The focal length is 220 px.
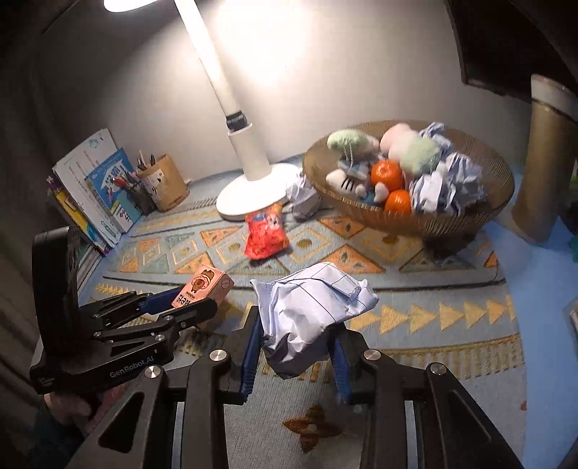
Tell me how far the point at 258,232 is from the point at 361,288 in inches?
7.30

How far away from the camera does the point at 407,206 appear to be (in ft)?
0.676

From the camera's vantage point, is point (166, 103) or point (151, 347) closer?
point (151, 347)

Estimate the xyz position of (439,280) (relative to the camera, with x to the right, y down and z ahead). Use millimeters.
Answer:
(141, 24, 179)

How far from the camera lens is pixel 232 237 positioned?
319 mm

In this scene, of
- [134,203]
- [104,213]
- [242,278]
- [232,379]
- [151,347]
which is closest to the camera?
[232,379]

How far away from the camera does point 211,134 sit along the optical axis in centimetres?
41.0

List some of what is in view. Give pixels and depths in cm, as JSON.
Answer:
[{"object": "ribbed golden bowl", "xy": [408, 220], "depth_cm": 15.1}]

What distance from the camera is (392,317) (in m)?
0.173

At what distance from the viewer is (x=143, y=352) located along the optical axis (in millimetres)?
103

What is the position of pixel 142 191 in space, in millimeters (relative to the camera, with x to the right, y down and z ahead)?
(-404, -173, 486)

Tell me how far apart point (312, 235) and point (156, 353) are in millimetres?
213

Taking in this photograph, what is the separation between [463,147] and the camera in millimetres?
230

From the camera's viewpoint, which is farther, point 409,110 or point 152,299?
point 409,110

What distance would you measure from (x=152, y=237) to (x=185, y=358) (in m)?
0.323

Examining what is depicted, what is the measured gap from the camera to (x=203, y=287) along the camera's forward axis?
0.195m

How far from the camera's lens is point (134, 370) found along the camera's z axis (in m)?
0.098

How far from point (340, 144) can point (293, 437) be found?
29.1 centimetres
